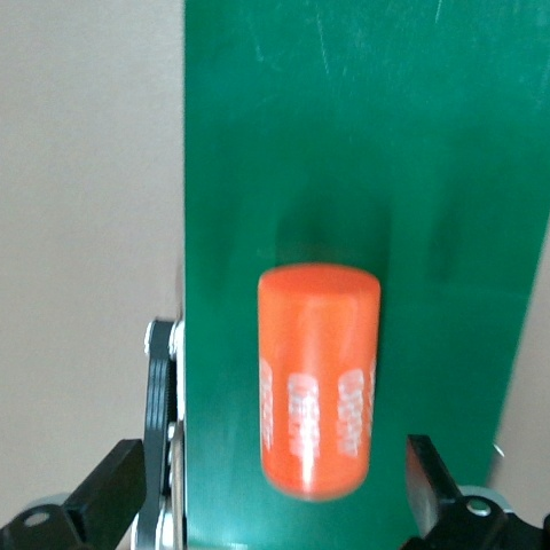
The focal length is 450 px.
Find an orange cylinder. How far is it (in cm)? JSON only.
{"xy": [317, 377], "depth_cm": 15.8}
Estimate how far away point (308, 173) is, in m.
0.176
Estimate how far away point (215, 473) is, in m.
0.221
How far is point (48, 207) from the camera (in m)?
0.251
